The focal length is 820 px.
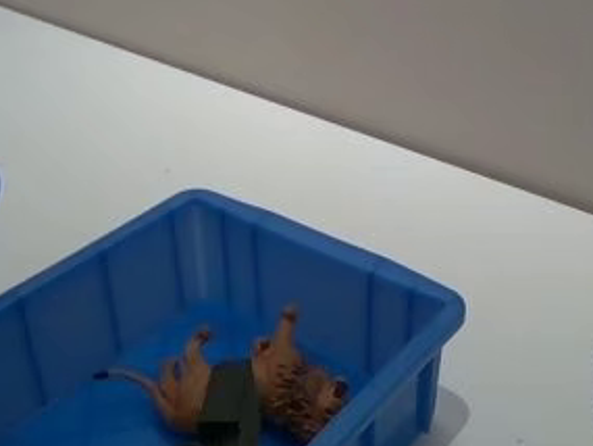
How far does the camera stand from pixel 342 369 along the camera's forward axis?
43.8 centimetres

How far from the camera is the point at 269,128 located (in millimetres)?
681

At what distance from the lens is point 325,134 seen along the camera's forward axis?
670mm

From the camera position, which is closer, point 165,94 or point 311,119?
point 311,119

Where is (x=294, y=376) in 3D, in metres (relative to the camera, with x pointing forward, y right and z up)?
(0.393, 0.000, -0.071)

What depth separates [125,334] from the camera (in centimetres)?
44.9

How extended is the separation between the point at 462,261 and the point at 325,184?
0.429 feet

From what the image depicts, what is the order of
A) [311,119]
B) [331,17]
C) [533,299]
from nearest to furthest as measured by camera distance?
[533,299]
[331,17]
[311,119]

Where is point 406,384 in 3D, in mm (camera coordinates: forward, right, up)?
(344, 47, -67)

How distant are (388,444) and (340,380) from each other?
0.129 ft

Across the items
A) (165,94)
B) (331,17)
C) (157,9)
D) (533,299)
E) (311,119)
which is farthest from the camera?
(157,9)

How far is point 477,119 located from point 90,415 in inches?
13.46

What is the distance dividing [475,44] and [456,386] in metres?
0.260

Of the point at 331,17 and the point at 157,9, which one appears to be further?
the point at 157,9

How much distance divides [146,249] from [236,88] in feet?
1.098

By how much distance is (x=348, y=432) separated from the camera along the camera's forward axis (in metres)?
0.317

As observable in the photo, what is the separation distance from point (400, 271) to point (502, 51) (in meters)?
0.237

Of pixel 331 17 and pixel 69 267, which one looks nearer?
pixel 69 267

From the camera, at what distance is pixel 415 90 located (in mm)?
626

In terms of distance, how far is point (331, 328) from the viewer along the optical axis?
1.429 feet

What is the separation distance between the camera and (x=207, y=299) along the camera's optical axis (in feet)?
1.583

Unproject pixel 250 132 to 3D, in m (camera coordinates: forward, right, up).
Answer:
(0.675, -0.036, 0.074)

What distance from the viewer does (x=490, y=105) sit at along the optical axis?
1.927ft
